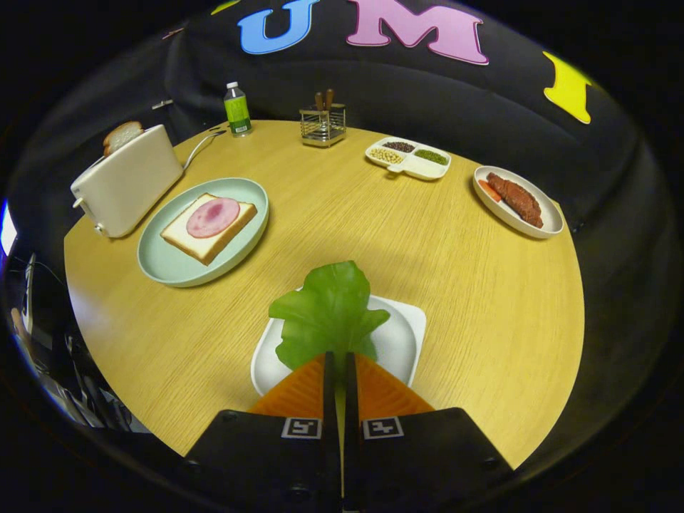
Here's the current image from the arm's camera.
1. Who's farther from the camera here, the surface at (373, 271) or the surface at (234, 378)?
The surface at (373, 271).
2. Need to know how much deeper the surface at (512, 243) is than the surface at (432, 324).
6.7 cm.
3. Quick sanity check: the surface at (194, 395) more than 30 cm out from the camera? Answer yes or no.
No.
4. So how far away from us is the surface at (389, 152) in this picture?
40.2 cm.
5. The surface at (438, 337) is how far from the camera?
20.6 cm.
